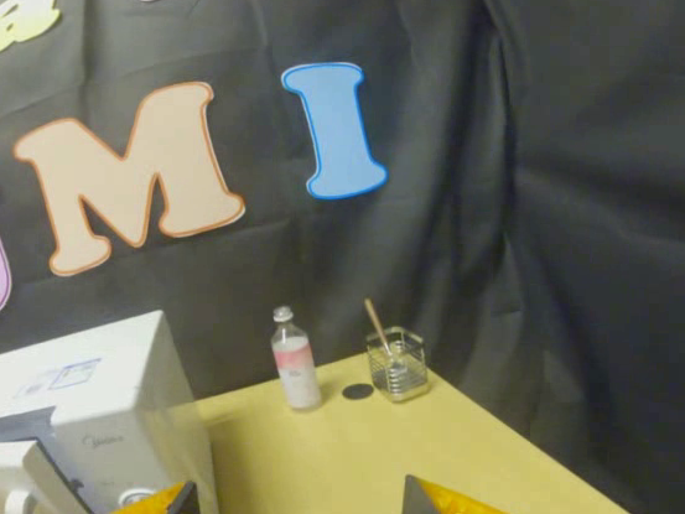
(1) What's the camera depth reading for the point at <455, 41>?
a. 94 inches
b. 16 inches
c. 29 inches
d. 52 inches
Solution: c. 29 inches
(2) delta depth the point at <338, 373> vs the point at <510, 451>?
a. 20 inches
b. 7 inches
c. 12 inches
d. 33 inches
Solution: c. 12 inches
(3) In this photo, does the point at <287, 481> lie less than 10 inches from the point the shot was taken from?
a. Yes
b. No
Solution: b. No
